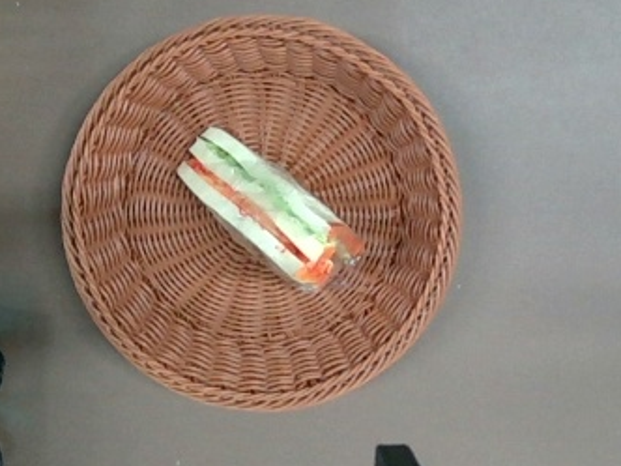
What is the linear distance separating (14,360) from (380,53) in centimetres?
38.8

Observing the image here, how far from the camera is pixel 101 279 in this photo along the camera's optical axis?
1.795 ft

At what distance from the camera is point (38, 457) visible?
61.4 centimetres

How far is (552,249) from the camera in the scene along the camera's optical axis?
605 millimetres

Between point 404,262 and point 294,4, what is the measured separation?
0.219m

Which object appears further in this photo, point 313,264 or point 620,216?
point 620,216

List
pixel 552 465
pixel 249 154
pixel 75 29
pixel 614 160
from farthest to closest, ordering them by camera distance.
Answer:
pixel 552 465 → pixel 614 160 → pixel 75 29 → pixel 249 154

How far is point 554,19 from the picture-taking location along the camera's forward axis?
572 mm

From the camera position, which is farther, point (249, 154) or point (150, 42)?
point (150, 42)

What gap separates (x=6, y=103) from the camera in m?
0.562

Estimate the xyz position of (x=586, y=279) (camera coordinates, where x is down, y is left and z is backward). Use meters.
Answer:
(0.038, -0.226, -0.611)

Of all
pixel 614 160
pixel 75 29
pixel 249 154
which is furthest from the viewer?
pixel 614 160

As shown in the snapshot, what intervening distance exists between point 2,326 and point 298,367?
0.815 feet

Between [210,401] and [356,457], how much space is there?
148mm

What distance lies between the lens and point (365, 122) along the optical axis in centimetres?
56.3

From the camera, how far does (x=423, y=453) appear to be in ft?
2.069

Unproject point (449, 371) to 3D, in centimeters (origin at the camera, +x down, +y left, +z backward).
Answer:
(11.5, -11.6, -61.9)

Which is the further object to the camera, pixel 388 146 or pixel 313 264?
pixel 388 146

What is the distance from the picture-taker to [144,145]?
0.557m

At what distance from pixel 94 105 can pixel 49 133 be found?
7.9 cm

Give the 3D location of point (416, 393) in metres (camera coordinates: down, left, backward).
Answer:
(0.135, -0.088, -0.621)

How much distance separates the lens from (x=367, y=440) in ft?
2.054

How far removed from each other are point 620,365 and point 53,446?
0.484 meters
